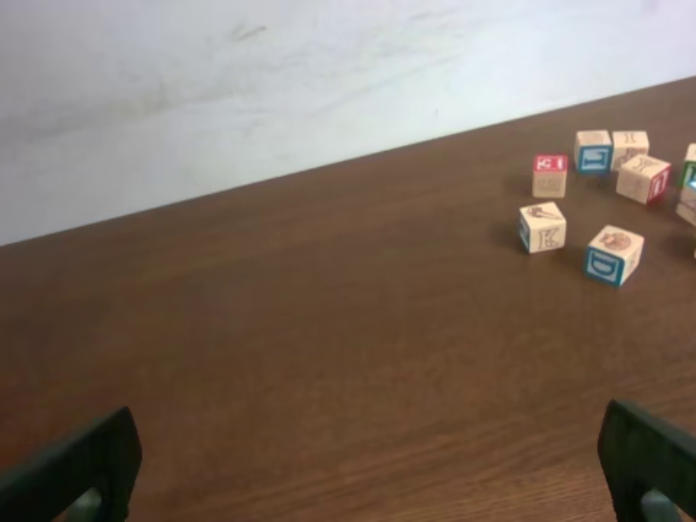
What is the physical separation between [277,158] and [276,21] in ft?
0.520

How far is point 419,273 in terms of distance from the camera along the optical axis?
0.418 meters

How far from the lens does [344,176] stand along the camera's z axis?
572 mm

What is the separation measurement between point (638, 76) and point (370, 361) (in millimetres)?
513

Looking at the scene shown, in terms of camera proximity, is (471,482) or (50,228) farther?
(50,228)

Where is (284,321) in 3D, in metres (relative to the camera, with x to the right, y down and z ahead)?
(-0.054, 0.052, 0.409)

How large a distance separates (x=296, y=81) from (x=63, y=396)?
38.6cm

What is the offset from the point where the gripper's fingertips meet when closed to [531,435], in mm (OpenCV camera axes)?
(110, 75, 191)

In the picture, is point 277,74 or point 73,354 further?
point 277,74

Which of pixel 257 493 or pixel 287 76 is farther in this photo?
pixel 287 76

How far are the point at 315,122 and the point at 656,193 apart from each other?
0.370 meters

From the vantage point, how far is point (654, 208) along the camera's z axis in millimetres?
412

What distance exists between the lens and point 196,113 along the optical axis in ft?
1.795

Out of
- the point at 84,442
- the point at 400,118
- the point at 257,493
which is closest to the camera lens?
the point at 84,442

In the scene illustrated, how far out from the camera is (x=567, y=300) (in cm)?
35.7

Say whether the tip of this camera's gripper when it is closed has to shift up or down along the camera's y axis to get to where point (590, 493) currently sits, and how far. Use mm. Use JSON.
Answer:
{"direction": "down", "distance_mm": 96}

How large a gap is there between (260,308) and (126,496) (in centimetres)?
33.8

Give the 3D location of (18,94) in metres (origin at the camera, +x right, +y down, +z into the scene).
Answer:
(-0.353, -0.178, 0.519)

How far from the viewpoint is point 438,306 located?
0.383 meters

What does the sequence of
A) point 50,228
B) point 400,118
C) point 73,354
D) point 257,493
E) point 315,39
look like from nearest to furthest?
point 257,493
point 73,354
point 315,39
point 400,118
point 50,228

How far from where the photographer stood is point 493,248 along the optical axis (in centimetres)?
41.9

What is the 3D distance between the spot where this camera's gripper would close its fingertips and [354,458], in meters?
0.227

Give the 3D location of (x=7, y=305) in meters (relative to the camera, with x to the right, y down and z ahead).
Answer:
(-0.365, 0.048, 0.520)

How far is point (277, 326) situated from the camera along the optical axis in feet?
1.334

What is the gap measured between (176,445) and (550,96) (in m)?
0.557

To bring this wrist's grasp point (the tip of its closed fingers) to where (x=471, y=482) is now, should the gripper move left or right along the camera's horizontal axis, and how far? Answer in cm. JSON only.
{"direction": "right", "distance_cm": 7.0}

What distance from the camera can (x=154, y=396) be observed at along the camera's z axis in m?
0.379
